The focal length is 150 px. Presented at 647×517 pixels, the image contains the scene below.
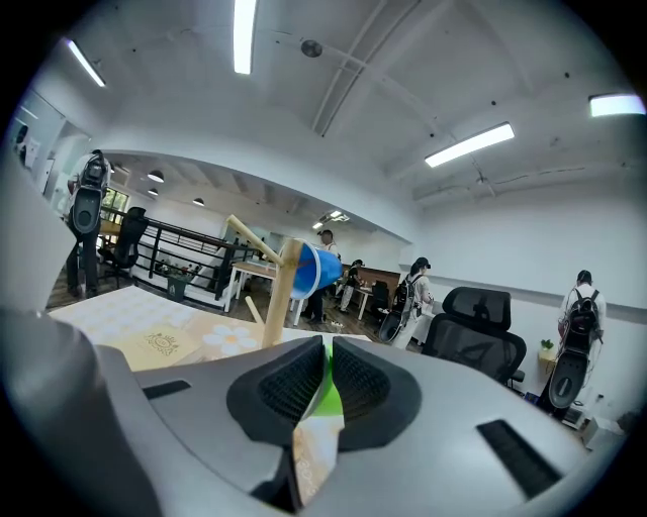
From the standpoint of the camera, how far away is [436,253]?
2965 mm

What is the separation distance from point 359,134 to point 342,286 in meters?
3.73

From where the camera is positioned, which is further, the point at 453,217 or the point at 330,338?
the point at 453,217

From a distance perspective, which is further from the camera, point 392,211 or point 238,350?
point 392,211

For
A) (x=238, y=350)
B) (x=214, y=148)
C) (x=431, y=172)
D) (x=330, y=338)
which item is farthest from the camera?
(x=431, y=172)

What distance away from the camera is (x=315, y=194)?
264.8 cm

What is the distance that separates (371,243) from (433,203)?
2.29m

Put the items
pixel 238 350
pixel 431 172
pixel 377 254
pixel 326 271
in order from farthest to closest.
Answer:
pixel 377 254 > pixel 431 172 > pixel 238 350 > pixel 326 271

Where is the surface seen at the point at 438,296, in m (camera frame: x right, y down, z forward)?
(2.297, 0.713, 2.711)

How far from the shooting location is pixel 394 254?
403.2cm

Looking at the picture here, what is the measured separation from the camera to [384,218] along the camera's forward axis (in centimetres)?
315.1

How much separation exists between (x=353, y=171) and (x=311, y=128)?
1214 mm

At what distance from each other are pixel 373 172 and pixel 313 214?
2.78 m

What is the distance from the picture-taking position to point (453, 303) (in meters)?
0.66

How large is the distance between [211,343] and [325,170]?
120.95 inches

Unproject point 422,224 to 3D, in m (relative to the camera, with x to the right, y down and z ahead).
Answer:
(2.450, -0.959, 3.510)

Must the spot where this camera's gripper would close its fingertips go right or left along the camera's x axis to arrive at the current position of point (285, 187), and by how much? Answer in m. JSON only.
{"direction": "left", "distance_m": 0.717}

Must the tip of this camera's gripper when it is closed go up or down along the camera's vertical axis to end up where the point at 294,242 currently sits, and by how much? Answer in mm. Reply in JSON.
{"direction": "up", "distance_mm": 75}

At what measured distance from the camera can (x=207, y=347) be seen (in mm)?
345

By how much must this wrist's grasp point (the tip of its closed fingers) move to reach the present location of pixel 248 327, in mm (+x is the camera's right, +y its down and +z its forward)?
(-313, 216, 449)

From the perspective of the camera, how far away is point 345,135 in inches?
99.14

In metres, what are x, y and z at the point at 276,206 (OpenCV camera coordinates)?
(-1.707, -1.882, 4.883)

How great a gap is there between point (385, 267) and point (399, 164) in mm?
2679

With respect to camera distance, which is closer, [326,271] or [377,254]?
[326,271]

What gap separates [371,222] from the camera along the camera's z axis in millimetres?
3067

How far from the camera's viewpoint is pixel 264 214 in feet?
15.71

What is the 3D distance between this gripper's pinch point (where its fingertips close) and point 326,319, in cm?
330.0
